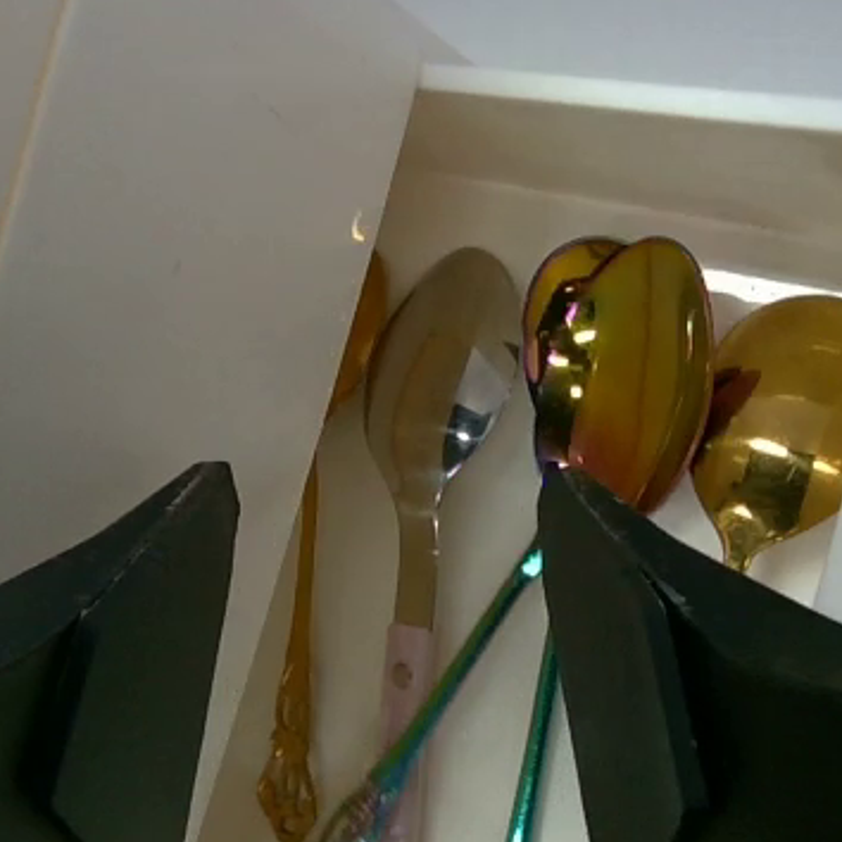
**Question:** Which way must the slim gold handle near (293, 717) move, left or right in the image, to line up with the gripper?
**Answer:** Right

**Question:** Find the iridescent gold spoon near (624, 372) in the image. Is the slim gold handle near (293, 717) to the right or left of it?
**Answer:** Left

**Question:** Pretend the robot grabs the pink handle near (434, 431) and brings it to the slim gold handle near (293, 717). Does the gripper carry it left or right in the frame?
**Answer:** Left

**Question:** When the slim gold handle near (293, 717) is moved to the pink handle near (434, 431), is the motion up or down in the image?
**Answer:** Up

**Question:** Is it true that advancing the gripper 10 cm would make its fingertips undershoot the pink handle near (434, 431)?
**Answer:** No

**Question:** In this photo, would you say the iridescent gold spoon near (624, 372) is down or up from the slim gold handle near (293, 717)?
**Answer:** Up

